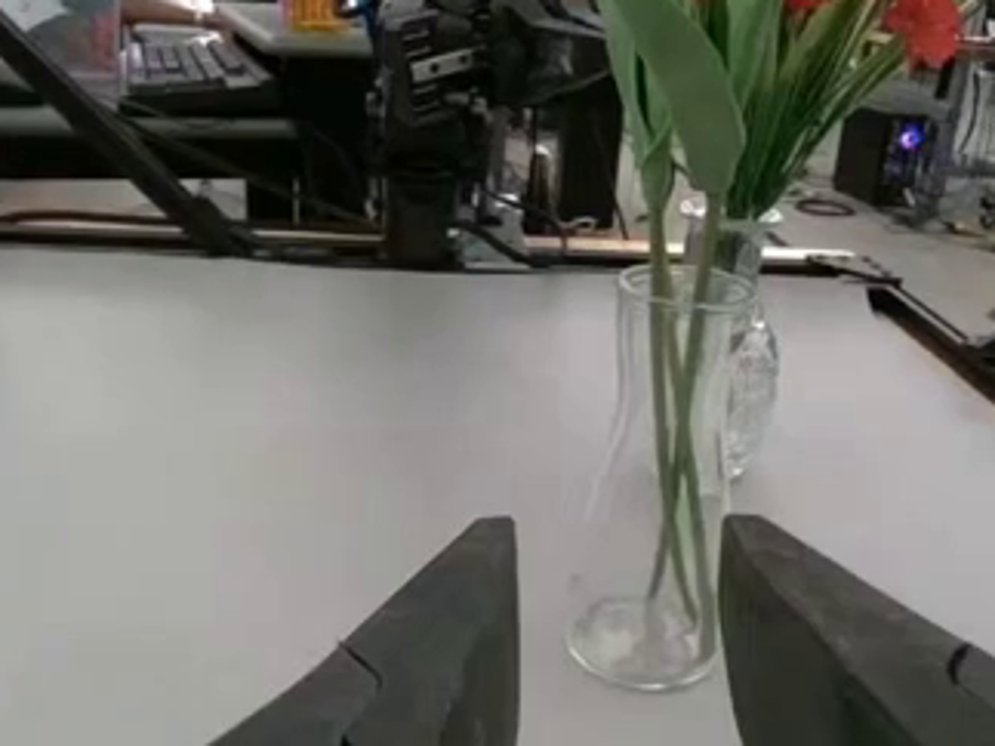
Give me the range from the camera to the leaf at (673, 44). Give it in millimeters. No need to be exact. Tell me briefly. Approximately 251 millimeters.
Are you pointing at the leaf at (673, 44) closely enough that the miss is under 23 millimeters? No
